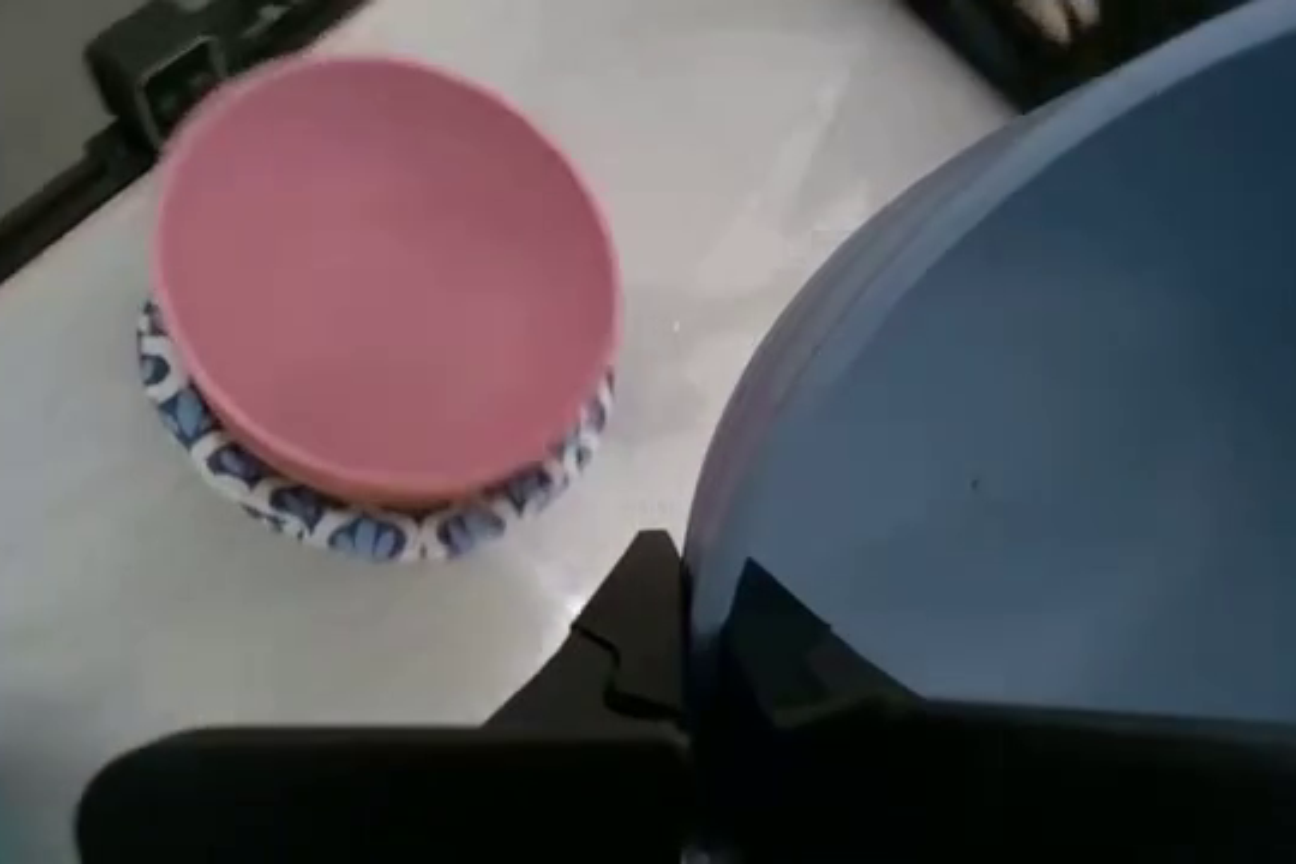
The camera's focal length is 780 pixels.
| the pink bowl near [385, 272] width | 13.9 centimetres. |
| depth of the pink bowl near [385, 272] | 26.8 centimetres. |
